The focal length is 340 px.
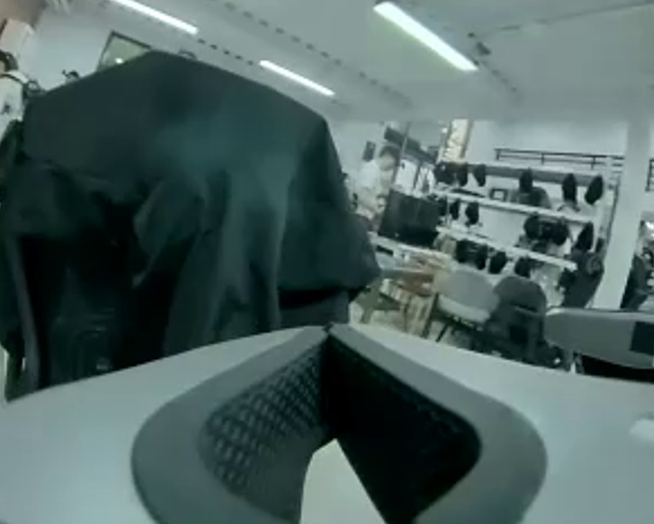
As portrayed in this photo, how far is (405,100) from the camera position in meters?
4.69

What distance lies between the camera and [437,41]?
233.6 cm

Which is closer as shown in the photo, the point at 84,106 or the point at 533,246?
the point at 84,106

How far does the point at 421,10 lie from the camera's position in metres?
2.47

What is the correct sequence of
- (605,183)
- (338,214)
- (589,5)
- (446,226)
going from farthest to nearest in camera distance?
(446,226), (605,183), (589,5), (338,214)

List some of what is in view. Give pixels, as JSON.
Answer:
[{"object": "garment", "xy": [174, 214]}]

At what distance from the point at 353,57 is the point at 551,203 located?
3.09m

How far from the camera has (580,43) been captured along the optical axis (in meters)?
2.15

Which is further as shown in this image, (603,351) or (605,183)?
(605,183)

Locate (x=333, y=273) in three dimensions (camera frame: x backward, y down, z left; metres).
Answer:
(-0.522, 0.017, -0.010)

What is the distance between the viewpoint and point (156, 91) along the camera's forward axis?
1.097ft

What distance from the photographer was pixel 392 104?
4.76 m

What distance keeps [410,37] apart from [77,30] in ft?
15.59

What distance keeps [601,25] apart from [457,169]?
7.336ft

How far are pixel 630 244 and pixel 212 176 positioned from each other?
12.770 feet

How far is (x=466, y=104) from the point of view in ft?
14.18

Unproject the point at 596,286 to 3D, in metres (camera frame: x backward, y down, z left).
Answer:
(-2.097, 0.282, -1.869)

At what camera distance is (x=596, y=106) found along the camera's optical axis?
296.4cm
